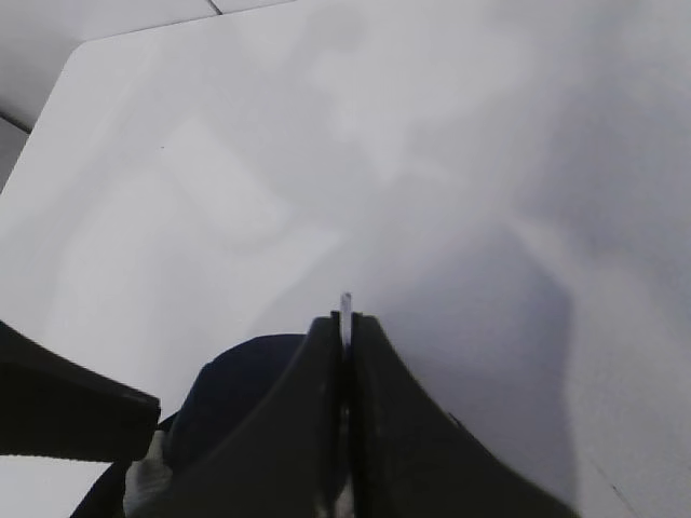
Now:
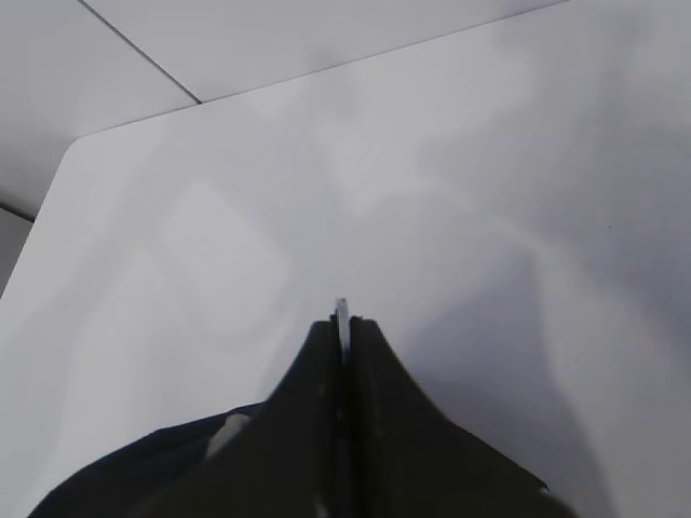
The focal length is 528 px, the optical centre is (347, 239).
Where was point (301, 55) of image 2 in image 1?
out of view
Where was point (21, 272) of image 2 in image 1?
[22, 177]
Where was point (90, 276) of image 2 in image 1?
[98, 186]
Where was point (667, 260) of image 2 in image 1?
out of view
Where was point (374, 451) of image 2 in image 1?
on the gripper
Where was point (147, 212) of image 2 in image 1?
[161, 123]
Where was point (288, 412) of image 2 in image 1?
on the gripper
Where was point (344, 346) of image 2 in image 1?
on the gripper
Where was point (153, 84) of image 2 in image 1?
out of view
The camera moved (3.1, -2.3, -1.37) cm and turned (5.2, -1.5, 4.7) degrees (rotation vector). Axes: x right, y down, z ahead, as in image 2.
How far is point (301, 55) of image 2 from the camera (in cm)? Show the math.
Match in image 1: out of view, so can't triangulate
Estimated depth ~ 47.9 cm
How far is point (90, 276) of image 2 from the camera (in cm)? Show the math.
Match in image 1: (98, 186)
Lens distortion: small
Corrected for the turn = (98, 186) rotated by (-5.2, 1.5, -4.7) degrees = (114, 254)
Disparity in x = 114 - 90 = 24 px
Pixels from centre = 114 - 347 = -233 px
Depth = (focal length * move right - pixels from centre * move ahead) / disparity = (528 * 3.1 - (-233) * (-1.37)) / 24 = (1636.8 - 319.21) / 24 = 1317.59 / 24 = 54.9 cm
